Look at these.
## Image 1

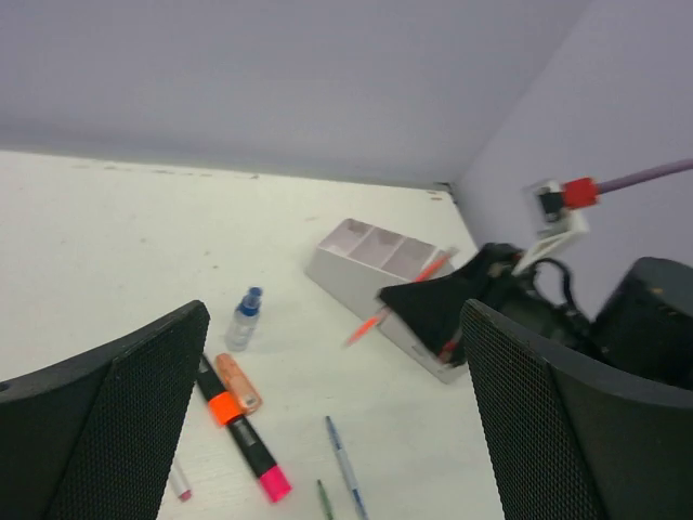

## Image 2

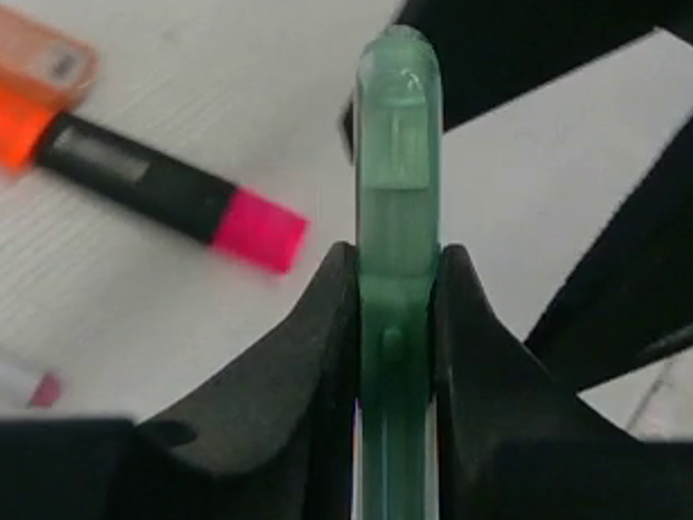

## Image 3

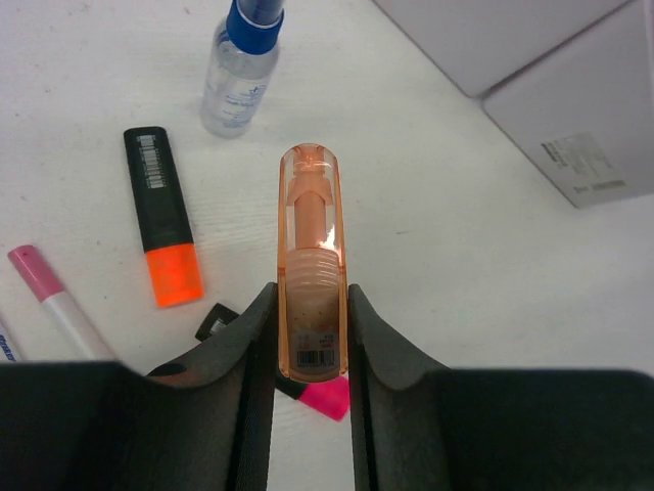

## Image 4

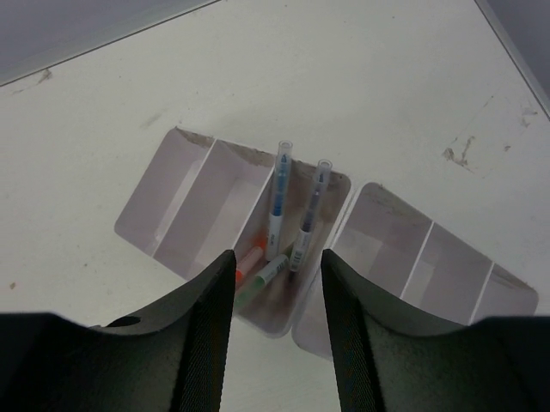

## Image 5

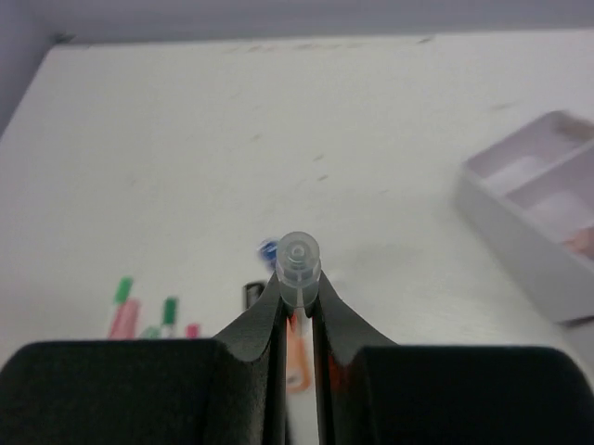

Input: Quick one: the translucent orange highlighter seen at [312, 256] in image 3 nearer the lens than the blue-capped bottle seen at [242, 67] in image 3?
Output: yes
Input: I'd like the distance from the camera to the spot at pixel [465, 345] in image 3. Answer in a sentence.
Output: The depth at the spot at pixel [465, 345] in image 3 is 306mm.
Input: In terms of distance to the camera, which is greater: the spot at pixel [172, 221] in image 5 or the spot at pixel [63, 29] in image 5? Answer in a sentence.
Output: Looking at the spot at pixel [172, 221] in image 5 and the spot at pixel [63, 29] in image 5, the one further back is the spot at pixel [63, 29] in image 5.
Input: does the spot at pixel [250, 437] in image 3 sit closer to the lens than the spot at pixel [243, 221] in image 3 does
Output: yes
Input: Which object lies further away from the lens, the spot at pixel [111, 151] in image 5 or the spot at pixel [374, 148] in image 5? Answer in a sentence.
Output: Of the spot at pixel [111, 151] in image 5 and the spot at pixel [374, 148] in image 5, the more distant from the viewpoint is the spot at pixel [111, 151] in image 5.
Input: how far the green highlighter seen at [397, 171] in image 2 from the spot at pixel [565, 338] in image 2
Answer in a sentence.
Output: The direct distance between the green highlighter seen at [397, 171] in image 2 and the spot at pixel [565, 338] in image 2 works out to 34mm.
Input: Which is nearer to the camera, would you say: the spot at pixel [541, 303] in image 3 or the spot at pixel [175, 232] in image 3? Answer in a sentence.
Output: For the spot at pixel [541, 303] in image 3 versus the spot at pixel [175, 232] in image 3, closer to the camera is the spot at pixel [175, 232] in image 3.
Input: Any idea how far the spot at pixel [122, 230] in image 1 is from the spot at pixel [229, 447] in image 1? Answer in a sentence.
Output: In the real scene, the spot at pixel [122, 230] in image 1 and the spot at pixel [229, 447] in image 1 are separated by 346mm, point to point.
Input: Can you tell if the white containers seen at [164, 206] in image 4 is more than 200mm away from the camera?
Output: yes
